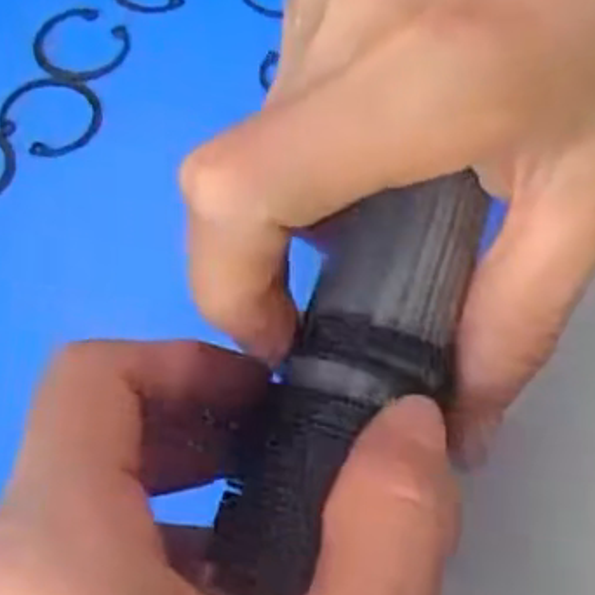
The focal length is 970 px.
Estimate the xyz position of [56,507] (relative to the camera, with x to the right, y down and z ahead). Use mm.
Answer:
(-34, 30, 138)

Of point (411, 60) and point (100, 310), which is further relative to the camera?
point (100, 310)

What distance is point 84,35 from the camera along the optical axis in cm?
37.0

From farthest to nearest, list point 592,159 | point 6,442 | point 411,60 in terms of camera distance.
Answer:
point 6,442 → point 592,159 → point 411,60

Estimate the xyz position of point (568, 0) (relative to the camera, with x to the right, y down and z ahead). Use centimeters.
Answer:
(4.7, -5.2, 16.8)

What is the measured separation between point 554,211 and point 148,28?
236 mm

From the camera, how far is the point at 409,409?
0.177m

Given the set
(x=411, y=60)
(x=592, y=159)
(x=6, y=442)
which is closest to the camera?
(x=411, y=60)

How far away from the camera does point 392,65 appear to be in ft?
0.512

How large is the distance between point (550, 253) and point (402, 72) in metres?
0.052

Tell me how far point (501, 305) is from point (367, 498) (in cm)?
5.5

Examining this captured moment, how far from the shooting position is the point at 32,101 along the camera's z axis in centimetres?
35.1

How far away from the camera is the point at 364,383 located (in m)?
0.184

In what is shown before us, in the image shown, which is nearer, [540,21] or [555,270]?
[540,21]

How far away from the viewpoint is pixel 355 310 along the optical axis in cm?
18.8

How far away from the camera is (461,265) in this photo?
0.634ft

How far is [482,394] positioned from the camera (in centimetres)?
19.3

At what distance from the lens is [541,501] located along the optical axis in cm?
30.1

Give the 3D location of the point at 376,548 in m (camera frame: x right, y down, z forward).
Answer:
(0.012, 0.038, 0.149)

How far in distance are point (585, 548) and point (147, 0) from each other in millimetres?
256

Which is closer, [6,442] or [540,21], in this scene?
[540,21]

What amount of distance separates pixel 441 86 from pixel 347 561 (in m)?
0.076
